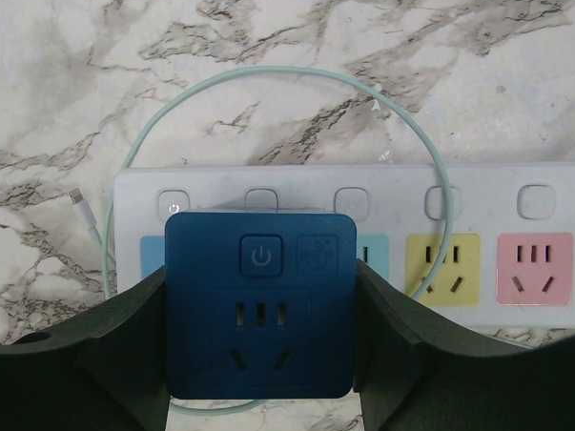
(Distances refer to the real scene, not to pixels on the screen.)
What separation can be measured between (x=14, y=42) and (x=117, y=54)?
0.064 m

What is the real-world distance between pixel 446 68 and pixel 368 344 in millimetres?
161

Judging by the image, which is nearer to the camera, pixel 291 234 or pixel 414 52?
pixel 291 234

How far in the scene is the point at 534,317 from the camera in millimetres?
173

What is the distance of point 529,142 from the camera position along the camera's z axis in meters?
0.200

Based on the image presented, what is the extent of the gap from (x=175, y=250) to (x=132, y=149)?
13.0cm

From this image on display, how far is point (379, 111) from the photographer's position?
0.205 m

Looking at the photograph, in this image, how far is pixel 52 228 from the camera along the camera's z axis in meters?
0.224

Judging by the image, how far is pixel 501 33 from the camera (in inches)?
7.80

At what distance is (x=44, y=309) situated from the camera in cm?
22.7

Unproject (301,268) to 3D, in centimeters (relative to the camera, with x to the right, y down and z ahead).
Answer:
(0.4, 1.6, 11.3)

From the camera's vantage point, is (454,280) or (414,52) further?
(414,52)

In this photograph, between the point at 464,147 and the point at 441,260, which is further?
the point at 464,147

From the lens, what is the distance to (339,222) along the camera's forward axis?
11.3 centimetres

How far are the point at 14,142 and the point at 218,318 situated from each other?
7.73 inches

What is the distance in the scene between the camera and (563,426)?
1.60 inches

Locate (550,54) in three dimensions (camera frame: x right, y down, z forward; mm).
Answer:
(138, -84, 197)
